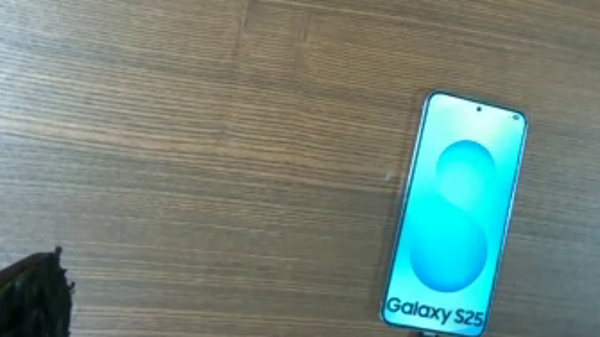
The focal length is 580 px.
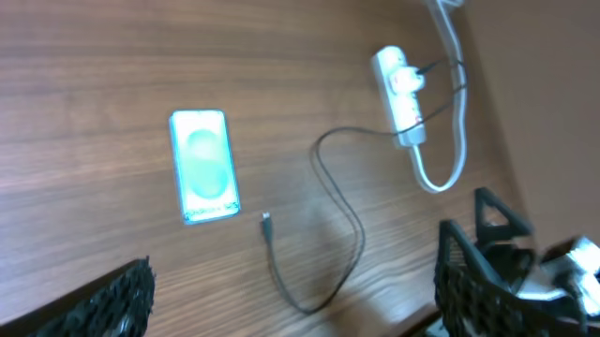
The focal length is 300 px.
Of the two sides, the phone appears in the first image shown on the right.
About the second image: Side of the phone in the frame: left.
